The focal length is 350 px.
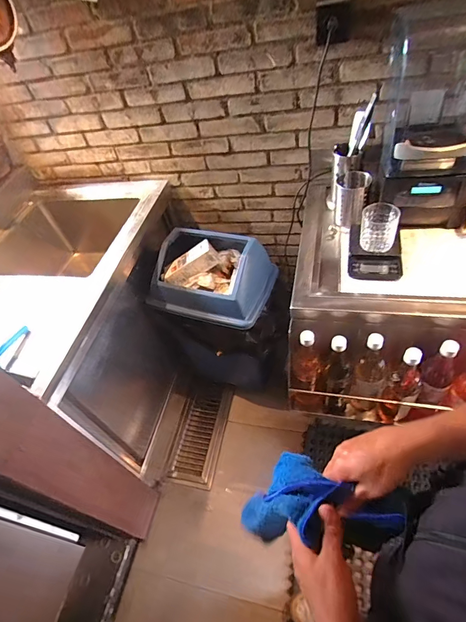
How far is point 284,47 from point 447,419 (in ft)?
3.539

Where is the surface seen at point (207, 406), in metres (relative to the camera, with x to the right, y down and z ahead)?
(-0.124, 0.459, 1.696)

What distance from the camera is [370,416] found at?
102.7cm

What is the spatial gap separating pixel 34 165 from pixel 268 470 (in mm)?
1671

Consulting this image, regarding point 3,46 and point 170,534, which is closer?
point 3,46

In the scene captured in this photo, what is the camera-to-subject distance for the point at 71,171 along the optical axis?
60.71 inches

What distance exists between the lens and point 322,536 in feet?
1.384

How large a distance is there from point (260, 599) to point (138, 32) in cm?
188.2

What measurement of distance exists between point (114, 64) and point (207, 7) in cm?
35.6

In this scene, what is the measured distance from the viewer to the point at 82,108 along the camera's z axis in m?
1.297

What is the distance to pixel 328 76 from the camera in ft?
3.466

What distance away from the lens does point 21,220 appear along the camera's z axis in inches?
58.29

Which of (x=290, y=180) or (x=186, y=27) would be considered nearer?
(x=186, y=27)

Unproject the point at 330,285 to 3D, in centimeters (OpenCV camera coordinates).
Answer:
(30.7, -8.0, 111.5)

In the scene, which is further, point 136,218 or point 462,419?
point 136,218

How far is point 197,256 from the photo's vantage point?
4.318 feet

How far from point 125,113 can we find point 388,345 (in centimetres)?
117.5

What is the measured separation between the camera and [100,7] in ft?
3.369

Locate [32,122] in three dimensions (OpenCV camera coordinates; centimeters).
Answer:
(-79.5, -74.7, 140.1)

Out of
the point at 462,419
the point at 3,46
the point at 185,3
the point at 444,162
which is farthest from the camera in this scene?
the point at 3,46

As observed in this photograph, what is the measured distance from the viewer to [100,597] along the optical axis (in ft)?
4.186

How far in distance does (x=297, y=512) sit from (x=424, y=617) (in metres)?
0.164

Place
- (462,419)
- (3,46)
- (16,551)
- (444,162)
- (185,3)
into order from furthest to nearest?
(16,551), (3,46), (185,3), (444,162), (462,419)
